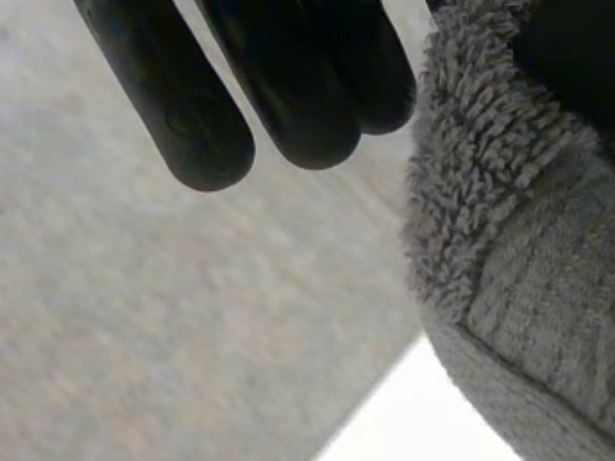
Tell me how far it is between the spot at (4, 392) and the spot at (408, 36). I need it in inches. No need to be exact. About 20 inches
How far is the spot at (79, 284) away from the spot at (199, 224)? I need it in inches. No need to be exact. About 5 inches
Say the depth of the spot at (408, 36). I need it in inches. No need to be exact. About 29 inches
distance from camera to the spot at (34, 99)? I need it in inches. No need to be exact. About 26 inches
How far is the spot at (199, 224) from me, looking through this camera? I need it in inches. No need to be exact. About 27 inches
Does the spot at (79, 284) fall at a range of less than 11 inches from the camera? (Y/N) N
